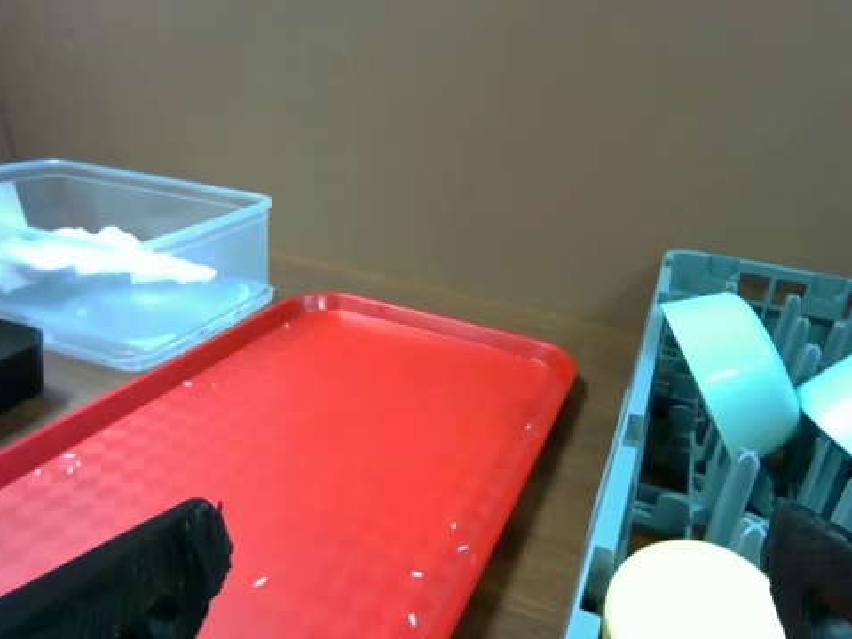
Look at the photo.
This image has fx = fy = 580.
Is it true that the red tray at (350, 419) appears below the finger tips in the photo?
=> no
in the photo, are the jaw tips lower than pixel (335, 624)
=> no
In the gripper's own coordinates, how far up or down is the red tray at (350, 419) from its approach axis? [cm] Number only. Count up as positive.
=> -17.8
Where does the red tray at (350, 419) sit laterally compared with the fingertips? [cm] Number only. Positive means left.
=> 10.9
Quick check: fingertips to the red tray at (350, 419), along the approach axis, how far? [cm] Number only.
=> 29.0
